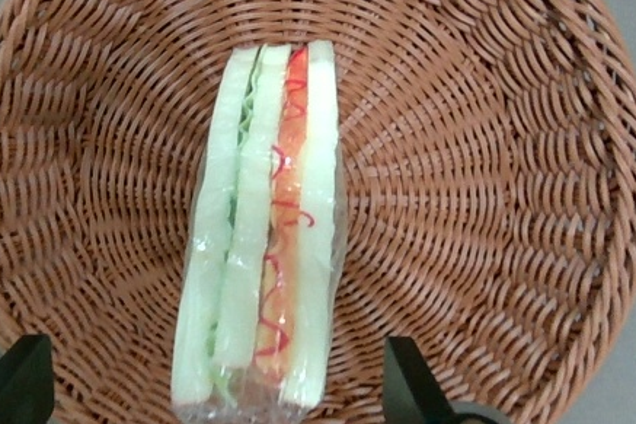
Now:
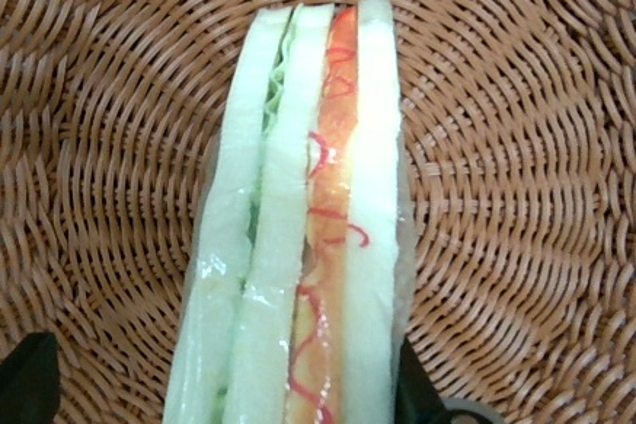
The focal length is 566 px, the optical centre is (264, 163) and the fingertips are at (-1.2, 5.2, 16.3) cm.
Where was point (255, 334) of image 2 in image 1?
[235, 287]
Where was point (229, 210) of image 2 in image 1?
[215, 203]
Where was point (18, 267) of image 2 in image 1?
[51, 247]
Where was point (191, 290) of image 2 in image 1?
[190, 259]
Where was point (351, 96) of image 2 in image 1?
[302, 118]
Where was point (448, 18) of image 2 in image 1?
[385, 52]
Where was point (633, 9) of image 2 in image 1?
[524, 48]
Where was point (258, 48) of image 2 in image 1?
[233, 81]
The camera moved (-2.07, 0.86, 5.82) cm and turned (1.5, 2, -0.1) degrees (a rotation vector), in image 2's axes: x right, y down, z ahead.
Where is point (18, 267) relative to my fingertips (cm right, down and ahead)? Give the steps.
In image 1: (51, 247)
Lens distortion: small
Without the rotation = (51, 247) rotated by (-1.5, -2, 0.1) degrees = (27, 263)
Parallax in x = 27 - 18 = 9 px, too small to triangulate
Depth by eye ≈ 21.5 cm
Right of the camera = (x - centre x) × depth / focal length = (18 - 264) × 21.5 / 566 = -9.3 cm
Down from the camera = (y - centre y) × depth / focal length = (267 - 163) × 21.5 / 566 = 4.0 cm
Offset = (right, down, depth) - fingertips = (-9.3, 4.0, 21.5) - (-1.2, 5.2, 16.3) = (-8.1, -1.2, 5.2) cm
Between the fingers? no
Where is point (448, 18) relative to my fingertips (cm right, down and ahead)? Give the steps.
In image 1: (385, 52)
Lens distortion: small
Without the rotation = (385, 52) rotated by (-1.5, -2, 0.1) degrees = (364, 68)
Parallax in x = 364 - 448 = -84 px
Pixels from centre = 364 - 264 = 100 px
Depth = (focal length × move right - pixels from centre × move ahead) / parallax = (566 × (-2.07) - 100 × 5.82) / (-84) = (-1171.62 - 582) / (-84) = -1753.62 / (-84) = 20.9 cm
Right of the camera = (x - centre x) × depth / focal length = (448 - 264) × 20.9 / 566 = 6.8 cm
Down from the camera = (y - centre y) × depth / focal length = (18 - 163) × 20.9 / 566 = -5.4 cm
Offset = (right, down, depth) - fingertips = (6.8, -5.4, 20.9) - (-1.2, 5.2, 16.3) = (8.0, -10.6, 4.6) cm
Between the fingers? no
